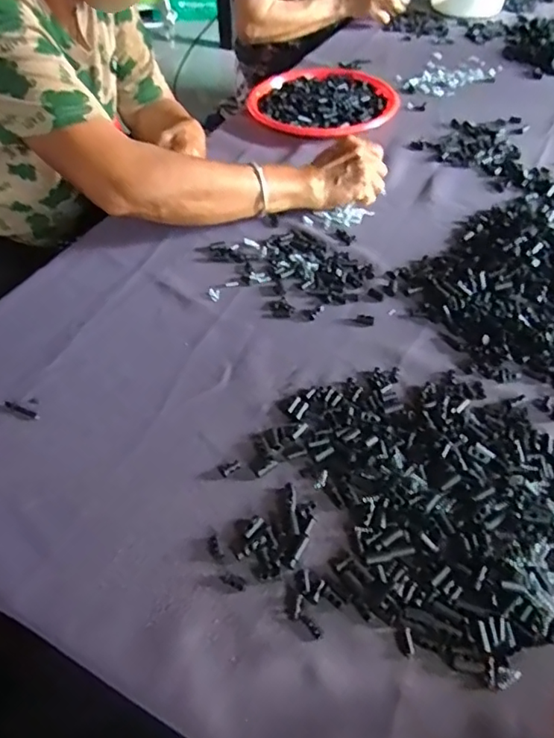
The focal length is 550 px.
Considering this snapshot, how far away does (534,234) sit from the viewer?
59.0cm

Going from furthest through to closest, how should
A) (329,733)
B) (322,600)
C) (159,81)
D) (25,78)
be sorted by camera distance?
(159,81)
(25,78)
(322,600)
(329,733)

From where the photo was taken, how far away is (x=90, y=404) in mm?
489

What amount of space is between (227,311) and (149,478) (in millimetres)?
203

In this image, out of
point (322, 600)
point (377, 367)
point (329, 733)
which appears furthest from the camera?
point (377, 367)

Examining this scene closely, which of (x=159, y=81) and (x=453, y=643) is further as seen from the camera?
(x=159, y=81)

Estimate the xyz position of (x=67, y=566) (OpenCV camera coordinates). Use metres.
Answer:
(-0.151, 0.142, 0.392)

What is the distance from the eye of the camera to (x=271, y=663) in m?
0.35

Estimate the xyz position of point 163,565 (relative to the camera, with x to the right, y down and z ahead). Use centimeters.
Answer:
(-8.1, 14.0, 38.9)

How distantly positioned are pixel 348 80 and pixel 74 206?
0.49 meters

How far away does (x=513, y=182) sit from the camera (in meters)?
0.72

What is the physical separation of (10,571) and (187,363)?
0.22m

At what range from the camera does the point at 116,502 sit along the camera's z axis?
42.5 centimetres

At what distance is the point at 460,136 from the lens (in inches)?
32.04

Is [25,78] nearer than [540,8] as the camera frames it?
Yes

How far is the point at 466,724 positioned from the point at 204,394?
306mm

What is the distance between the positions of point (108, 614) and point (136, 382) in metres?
0.20

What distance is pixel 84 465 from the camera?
45.0 centimetres

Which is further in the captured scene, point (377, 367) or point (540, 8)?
point (540, 8)

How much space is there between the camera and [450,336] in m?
0.53

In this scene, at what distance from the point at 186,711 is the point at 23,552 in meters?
0.17

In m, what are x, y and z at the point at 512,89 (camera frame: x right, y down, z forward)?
(0.403, -0.477, 0.931)

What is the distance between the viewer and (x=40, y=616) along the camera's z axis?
370 mm
